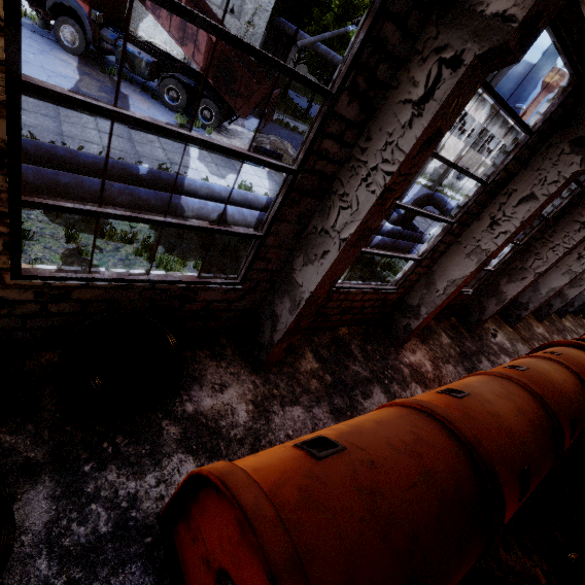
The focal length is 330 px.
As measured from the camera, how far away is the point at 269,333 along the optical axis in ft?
19.6

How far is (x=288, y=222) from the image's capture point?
4.94m

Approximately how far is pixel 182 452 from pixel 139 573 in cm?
132

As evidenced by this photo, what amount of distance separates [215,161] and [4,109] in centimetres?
1164

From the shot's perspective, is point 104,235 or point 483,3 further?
point 104,235

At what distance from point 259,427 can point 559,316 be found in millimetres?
22894

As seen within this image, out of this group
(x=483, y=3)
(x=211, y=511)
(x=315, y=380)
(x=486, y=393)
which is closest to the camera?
(x=211, y=511)

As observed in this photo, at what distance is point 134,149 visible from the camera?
11.1 m

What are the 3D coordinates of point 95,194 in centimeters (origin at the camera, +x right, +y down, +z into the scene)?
(-383, -191, 661)

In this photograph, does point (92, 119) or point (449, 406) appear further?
point (92, 119)

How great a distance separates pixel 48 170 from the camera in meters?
6.23

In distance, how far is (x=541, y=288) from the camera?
13.8m

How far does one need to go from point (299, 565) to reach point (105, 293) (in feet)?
12.5

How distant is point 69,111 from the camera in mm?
10931

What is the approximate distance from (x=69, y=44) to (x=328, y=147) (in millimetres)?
16310

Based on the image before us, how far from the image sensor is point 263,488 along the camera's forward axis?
2.63 meters

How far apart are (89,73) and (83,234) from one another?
430 inches

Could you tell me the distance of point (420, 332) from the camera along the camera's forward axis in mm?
10316

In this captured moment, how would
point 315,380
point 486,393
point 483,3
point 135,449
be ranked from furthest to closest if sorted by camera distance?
point 315,380
point 486,393
point 135,449
point 483,3

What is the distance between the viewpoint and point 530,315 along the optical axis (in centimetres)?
1744

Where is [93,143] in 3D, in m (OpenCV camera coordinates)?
(-5.94, -4.44, 10.19)

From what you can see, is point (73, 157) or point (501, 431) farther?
point (73, 157)

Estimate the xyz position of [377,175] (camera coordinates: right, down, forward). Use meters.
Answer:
(1.08, -1.47, 4.16)
